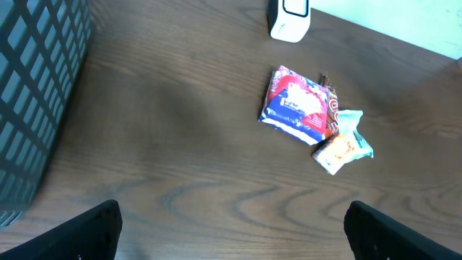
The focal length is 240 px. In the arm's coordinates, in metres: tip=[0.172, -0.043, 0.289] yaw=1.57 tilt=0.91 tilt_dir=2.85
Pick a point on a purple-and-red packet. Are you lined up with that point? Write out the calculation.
Purple-and-red packet: pixel (297, 105)
Where the gripper would land if lowered straight down: (162, 225)
Offset right in the image ≈ 0.219 m
Offset up in the image ≈ 0.217 m
Image right, in the arm's axes = (cos(yaw), sin(yaw)) = (cos(1.57), sin(1.57)) = (0.001, 1.000)
Image up, in the arm's axes = (-sin(yaw), cos(yaw)) = (-1.000, 0.001)
Move = offset right × image right + offset up × image up = 0.219 × (0.001, 1.000) + 0.217 × (-1.000, 0.001) = (-0.217, 0.219) m
New position = tip + move = (0.172, -0.043) + (-0.217, 0.219) = (-0.045, 0.176) m
Distance to move = √((-0.217)² + 0.219²) = 0.308 m
Lined up (within 0.02 m)? 0.308 ≥ 0.02, so no
